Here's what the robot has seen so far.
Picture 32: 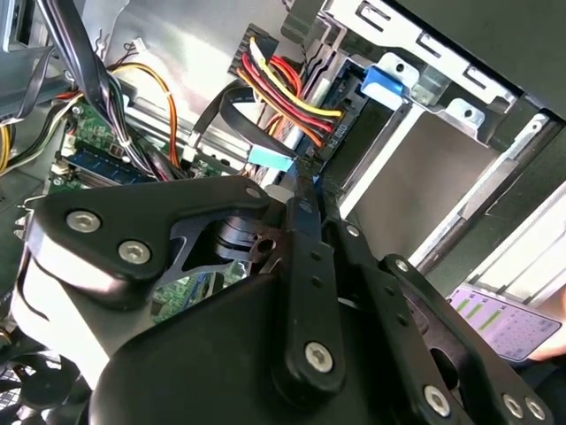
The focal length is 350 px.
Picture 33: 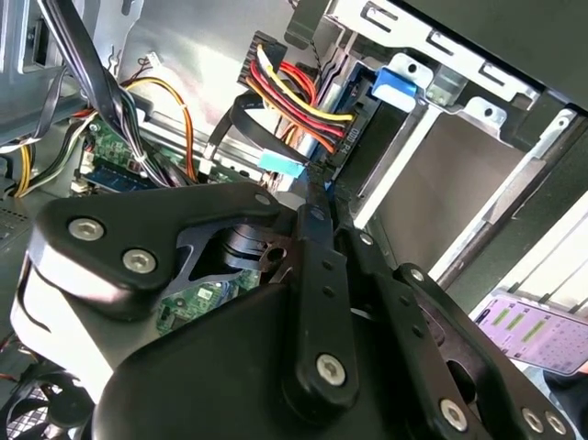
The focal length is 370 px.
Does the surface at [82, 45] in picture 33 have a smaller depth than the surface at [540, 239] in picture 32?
Yep.

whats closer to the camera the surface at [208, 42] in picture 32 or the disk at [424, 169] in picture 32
The disk at [424, 169] in picture 32.

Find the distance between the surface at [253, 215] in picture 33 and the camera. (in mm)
108 millimeters.

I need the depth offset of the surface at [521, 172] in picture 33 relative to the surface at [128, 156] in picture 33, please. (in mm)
-160 millimeters.

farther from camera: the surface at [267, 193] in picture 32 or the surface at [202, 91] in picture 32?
The surface at [202, 91] in picture 32.

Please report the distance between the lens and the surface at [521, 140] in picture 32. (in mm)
140 millimeters.

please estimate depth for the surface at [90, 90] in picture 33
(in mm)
181 millimeters.

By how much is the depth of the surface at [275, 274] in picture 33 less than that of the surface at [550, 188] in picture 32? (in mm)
37 millimeters.

